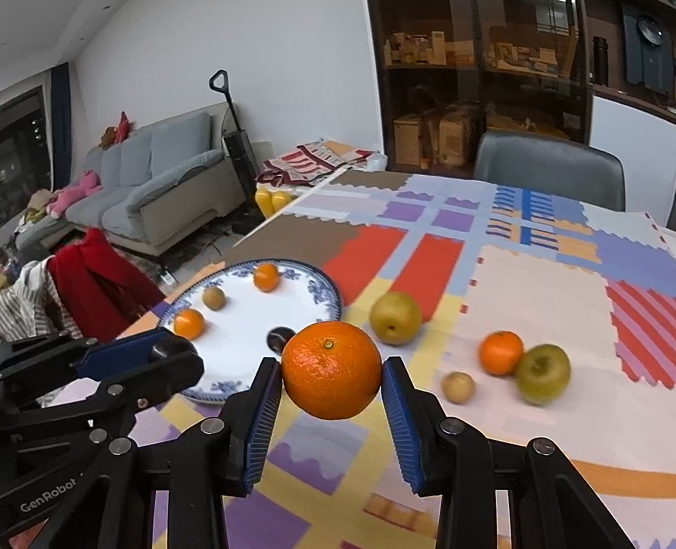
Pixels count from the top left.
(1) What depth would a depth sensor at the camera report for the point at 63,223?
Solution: roughly 2581 mm
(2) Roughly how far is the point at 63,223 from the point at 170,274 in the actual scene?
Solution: roughly 2253 mm
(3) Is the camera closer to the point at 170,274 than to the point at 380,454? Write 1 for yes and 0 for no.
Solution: 0
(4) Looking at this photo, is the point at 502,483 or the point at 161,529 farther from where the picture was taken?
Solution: the point at 161,529
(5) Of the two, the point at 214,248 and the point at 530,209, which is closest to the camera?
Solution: the point at 530,209
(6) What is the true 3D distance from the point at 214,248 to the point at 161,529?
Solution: roughly 2037 mm
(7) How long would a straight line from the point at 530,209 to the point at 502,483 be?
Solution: roughly 559 mm
